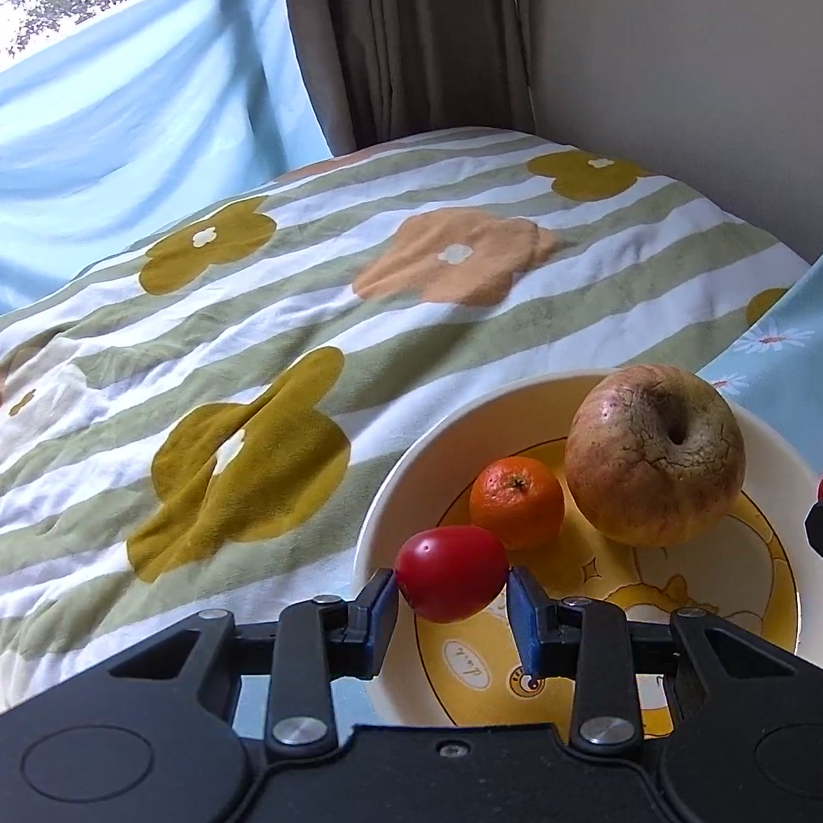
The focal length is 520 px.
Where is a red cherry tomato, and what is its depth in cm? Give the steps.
Position in the image: (452, 572)
Edge pixels: (442, 527), (463, 618)
Apparent size = √((463 − 442)² + (618 − 527)²) = 93 px
Physical size ≈ 2.7 cm
Depth = focal length × physical size / apparent size = 520 × 2.7 / 93 = 15.1 cm
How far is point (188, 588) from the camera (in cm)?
40.5
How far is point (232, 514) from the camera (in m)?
0.449
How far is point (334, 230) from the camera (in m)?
0.765
